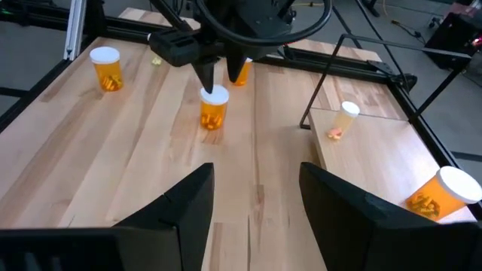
Suppose an object were set at the exact midpoint of the round white bottle cap at [216, 98] and the small bottle at [349, 112]. Would it show up left of the round white bottle cap at [216, 98] in the image? Format: JSON
Answer:
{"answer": "no"}
Reading the picture like a line of English text, which of the round white bottle cap at [216, 98] or the small bottle at [349, 112] would you reach first? Format: JSON
Answer:
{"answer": "the round white bottle cap"}
